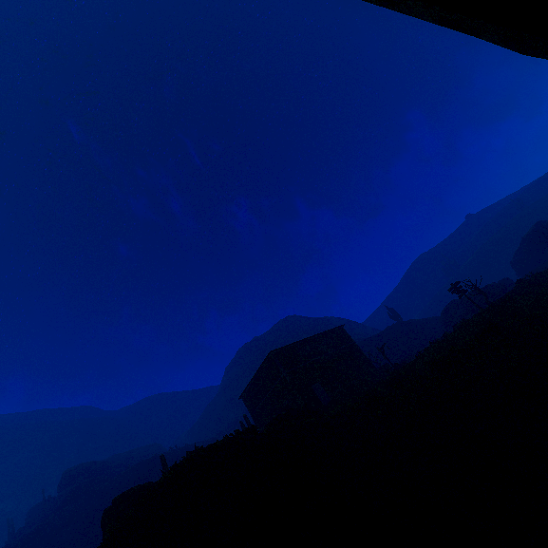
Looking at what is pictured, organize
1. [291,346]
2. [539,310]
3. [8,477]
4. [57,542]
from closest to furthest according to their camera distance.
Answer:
[539,310] → [291,346] → [57,542] → [8,477]

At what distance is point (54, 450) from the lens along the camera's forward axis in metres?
80.5

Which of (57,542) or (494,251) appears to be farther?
(494,251)

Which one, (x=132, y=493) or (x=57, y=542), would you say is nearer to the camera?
(x=132, y=493)

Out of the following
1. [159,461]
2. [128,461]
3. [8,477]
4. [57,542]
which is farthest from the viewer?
[8,477]

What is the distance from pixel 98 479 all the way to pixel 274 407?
39.7m

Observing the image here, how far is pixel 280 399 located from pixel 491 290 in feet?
102

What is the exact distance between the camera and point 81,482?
46693 millimetres

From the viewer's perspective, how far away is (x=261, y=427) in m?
29.2

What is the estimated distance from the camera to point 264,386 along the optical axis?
28.1 m

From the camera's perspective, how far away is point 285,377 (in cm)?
2565

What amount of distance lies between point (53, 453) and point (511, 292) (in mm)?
103588

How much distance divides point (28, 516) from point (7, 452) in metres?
41.7

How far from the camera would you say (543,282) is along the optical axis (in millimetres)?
22261

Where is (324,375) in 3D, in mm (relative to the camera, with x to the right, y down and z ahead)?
(4461, 9021, 27186)

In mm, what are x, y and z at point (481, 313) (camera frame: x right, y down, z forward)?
(14819, 2872, 21818)

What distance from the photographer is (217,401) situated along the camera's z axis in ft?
233

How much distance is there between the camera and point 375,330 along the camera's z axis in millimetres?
73569

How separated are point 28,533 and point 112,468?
12.0 m

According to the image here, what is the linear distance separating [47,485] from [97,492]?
34.9m

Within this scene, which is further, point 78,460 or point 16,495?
point 78,460

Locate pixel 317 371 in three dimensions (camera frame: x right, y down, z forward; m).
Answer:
(3.51, 7.87, 24.62)

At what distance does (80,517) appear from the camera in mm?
40342
